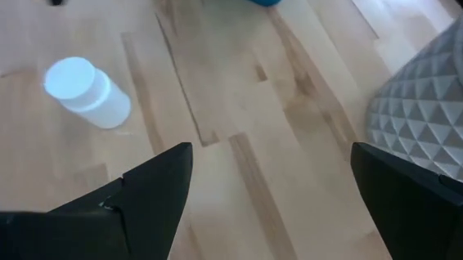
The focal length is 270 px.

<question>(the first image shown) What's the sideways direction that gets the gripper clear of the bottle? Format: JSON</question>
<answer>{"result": "right"}</answer>
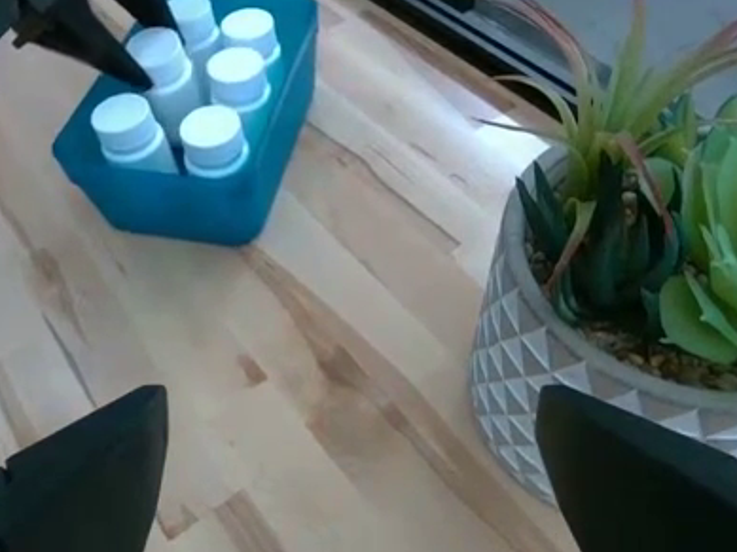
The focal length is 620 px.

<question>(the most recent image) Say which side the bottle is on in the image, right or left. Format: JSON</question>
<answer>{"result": "left"}</answer>
